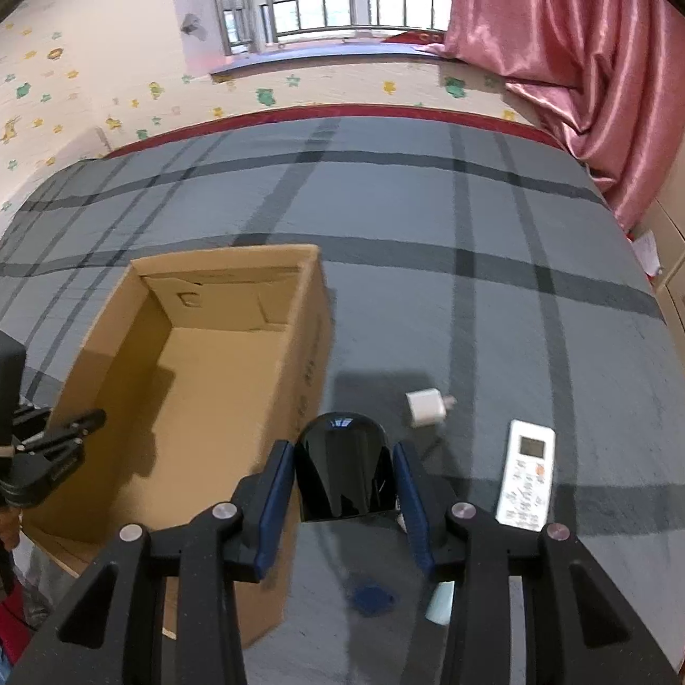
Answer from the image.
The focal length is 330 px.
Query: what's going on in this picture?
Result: a gripper is holding a shiny black object over a grey checked bed sheet, with an open cardboard box and a few small items lying around.
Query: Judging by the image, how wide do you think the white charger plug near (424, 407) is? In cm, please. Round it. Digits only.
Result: 3
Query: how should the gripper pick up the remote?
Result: grip it gently across its narrow sides so it doesn't press any buttons.
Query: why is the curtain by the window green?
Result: it's not green, it's pink
